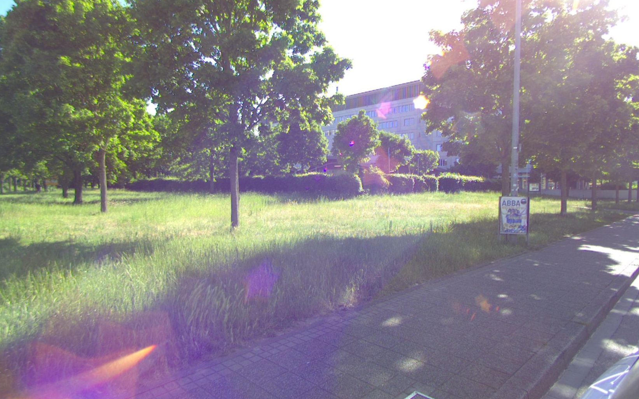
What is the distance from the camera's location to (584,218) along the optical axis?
59.7 feet

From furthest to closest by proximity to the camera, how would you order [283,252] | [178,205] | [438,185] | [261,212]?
[438,185], [178,205], [261,212], [283,252]

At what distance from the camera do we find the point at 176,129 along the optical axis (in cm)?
1197

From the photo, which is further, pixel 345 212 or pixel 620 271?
pixel 345 212

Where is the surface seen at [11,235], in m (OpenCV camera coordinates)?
(-7.77, 0.87, 9.24)

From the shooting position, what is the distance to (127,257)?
634 centimetres

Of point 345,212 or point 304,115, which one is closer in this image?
point 304,115

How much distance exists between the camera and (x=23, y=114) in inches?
549

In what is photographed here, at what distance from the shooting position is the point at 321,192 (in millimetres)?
33941

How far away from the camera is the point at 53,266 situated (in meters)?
5.57

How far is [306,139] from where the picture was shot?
4041 cm

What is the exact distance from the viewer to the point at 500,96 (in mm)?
11325

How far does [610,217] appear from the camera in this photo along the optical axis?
63.1 feet

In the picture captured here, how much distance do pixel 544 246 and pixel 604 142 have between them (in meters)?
15.0

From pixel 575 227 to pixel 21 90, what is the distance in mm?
20409

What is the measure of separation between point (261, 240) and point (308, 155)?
34.9 m

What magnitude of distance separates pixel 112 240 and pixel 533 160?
19.4 meters

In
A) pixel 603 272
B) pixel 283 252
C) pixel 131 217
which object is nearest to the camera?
pixel 283 252

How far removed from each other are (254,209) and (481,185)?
39.9 meters

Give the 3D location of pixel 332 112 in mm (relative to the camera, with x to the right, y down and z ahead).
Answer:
(314, -2157, 9927)

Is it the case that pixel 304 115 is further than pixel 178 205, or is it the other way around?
pixel 178 205

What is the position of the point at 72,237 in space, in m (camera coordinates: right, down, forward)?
(-6.27, 0.93, 9.39)

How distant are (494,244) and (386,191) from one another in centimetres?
2615
